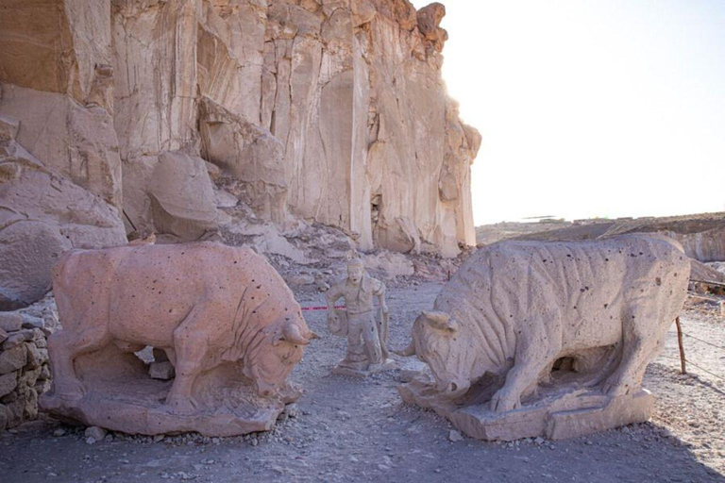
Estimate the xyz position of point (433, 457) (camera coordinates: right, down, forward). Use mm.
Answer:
(550, 1665, 3822)

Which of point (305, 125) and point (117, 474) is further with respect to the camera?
point (305, 125)

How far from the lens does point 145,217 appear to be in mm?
11500

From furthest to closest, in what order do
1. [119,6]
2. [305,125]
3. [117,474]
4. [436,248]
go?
[436,248], [305,125], [119,6], [117,474]

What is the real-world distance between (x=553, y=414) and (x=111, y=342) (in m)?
3.73

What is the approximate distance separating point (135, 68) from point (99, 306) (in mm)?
8919

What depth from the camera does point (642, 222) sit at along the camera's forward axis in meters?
25.0

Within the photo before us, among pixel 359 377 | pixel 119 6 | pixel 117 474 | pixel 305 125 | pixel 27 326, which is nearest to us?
pixel 117 474

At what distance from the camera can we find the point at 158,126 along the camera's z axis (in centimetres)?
1159

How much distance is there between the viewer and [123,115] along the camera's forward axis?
36.2 ft

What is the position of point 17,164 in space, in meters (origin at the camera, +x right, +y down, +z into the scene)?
(-4.36, -0.97, 6.25)

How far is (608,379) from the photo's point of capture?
170 inches

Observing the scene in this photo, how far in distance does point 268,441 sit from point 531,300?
2.45 meters

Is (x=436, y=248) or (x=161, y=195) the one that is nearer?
(x=161, y=195)

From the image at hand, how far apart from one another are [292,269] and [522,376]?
995 cm

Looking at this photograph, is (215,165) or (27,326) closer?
(27,326)

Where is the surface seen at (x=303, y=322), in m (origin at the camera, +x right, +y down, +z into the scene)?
(-0.50, 0.69, 4.22)

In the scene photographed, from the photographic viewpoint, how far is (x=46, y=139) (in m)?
6.88

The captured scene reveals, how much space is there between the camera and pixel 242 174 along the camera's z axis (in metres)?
13.8

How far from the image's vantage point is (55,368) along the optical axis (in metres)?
4.05

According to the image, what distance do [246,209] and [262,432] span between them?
392 inches

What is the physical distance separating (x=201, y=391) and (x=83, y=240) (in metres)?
3.49

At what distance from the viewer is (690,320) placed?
9.46 meters
